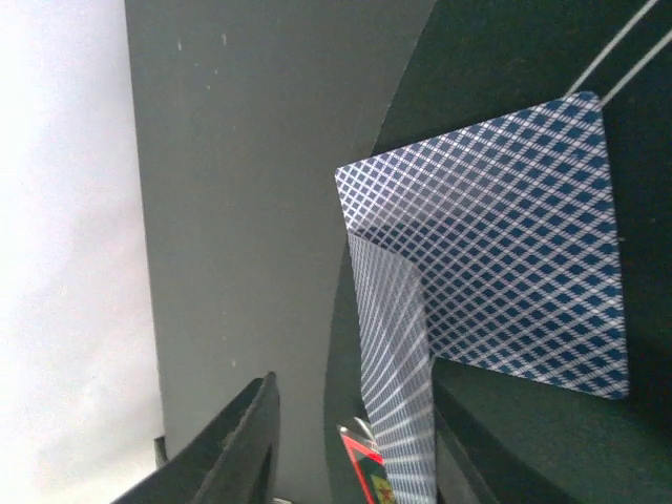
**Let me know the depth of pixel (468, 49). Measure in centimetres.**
Maybe 10.1 centimetres.

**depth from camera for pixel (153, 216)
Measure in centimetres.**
Looks like 42.9 centimetres.

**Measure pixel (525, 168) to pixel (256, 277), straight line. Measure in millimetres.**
165 millimetres or so.

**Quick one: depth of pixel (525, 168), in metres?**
It's about 0.090 metres away.

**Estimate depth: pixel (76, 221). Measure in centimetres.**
Somewhere near 51.6 centimetres.

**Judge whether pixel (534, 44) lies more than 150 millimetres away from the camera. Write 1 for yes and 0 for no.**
0

